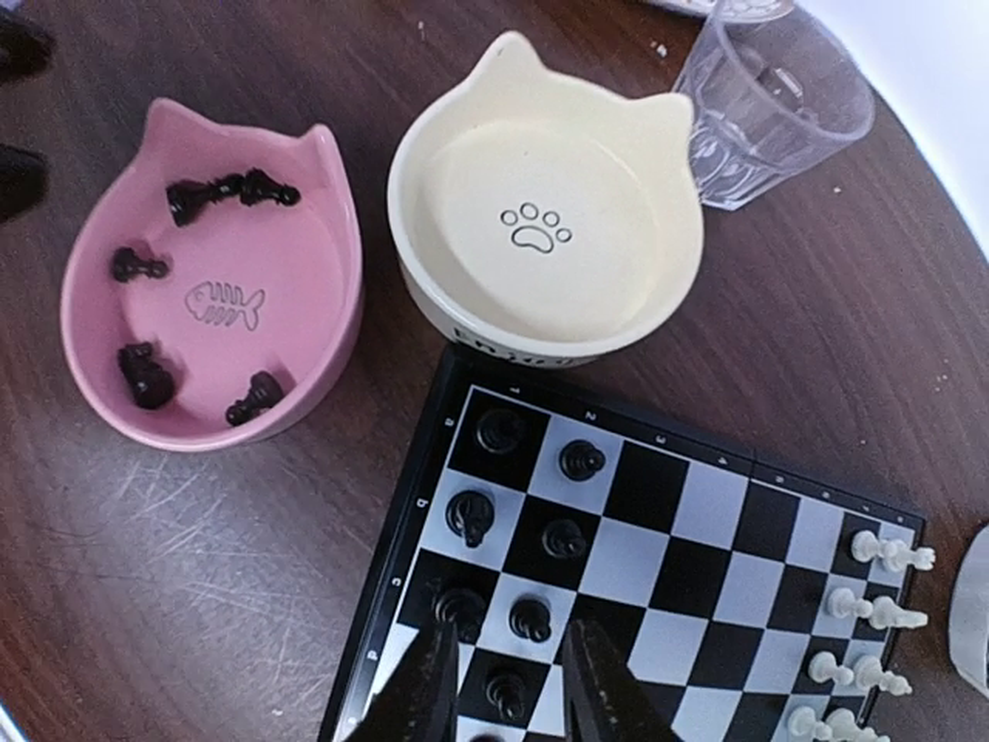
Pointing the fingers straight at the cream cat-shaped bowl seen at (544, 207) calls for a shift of 2 cm right and 6 cm up.
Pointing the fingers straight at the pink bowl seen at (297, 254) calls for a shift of 9 cm left and 5 cm up.
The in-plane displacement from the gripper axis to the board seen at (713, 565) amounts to 9 cm right and 7 cm down.
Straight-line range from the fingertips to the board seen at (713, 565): 14 cm.
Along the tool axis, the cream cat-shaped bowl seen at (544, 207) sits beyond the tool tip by 17 cm.
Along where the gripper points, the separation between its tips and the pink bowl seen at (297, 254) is 14 cm.
